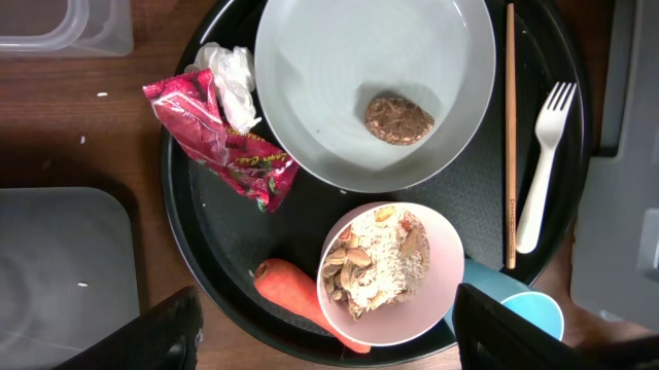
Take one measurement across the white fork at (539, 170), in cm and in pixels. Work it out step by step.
Physical span: about 16.0 cm
Edges: (519, 252), (561, 84)
Apparent span = sqrt((561 - 519)^2 + (252 - 84)^2) = 173 px
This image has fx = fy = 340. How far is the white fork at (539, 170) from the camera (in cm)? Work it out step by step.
Distance = focal length * physical span / apparent span = 340 * 16.0 / 173 = 31.4 cm
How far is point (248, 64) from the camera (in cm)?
23.1
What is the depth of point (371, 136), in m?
0.28
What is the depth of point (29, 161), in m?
0.23
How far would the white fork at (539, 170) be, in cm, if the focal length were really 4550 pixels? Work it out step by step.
Distance = focal length * physical span / apparent span = 4550 * 16.0 / 173 = 420.8 cm
